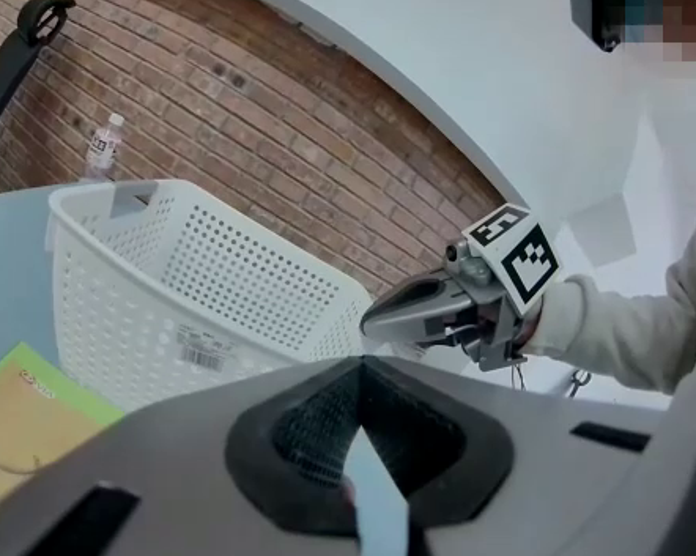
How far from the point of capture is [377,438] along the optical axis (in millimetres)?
99

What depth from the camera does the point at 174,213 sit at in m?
0.317

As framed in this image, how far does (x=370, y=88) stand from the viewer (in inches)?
21.56

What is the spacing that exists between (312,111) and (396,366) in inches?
26.78

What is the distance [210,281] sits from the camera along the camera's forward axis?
1.243 ft

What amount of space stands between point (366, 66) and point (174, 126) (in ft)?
1.889

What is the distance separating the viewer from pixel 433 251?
30.97 inches

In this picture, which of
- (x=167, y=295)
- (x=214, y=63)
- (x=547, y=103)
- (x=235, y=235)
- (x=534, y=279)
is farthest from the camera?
(x=547, y=103)

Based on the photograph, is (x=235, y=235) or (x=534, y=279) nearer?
(x=534, y=279)

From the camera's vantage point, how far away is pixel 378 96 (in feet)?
1.836

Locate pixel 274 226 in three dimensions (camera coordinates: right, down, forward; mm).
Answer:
(-214, -148, 665)

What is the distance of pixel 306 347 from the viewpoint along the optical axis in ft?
1.494

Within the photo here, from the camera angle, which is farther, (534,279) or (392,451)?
(534,279)

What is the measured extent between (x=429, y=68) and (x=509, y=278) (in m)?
0.578

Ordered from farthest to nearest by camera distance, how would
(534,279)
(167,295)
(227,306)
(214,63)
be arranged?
(214,63) > (227,306) > (534,279) > (167,295)

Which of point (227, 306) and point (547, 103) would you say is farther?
point (547, 103)

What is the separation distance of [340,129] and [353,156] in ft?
0.278

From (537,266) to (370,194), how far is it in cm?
56.9

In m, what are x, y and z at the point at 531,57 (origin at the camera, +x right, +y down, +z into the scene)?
(0.575, -0.672, 0.428)

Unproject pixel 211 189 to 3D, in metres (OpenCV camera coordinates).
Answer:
(-0.388, -0.239, 0.593)

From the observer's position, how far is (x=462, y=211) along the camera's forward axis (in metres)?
0.746

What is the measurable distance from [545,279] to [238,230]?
404 mm

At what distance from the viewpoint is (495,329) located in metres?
0.190
